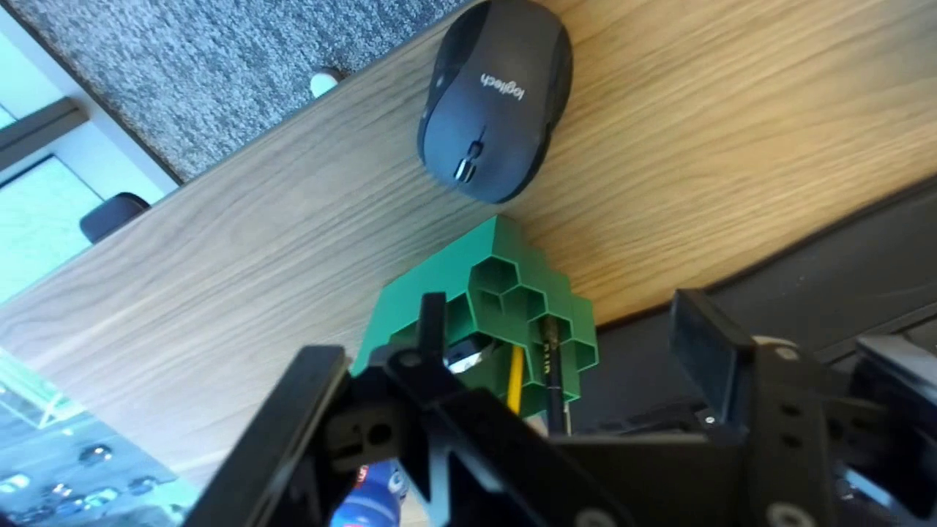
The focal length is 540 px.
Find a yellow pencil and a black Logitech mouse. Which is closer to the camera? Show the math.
Yellow pencil: pixel (515, 378), depth: about 31.7 cm
Black Logitech mouse: pixel (502, 72), depth: about 24.0 cm
Comparison: 24.0 < 31.7
Closer: black Logitech mouse
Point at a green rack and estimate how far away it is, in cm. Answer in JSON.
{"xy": [495, 279], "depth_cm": 31.1}
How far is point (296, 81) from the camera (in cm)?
109.6
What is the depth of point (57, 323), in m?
0.452
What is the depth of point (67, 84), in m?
1.142
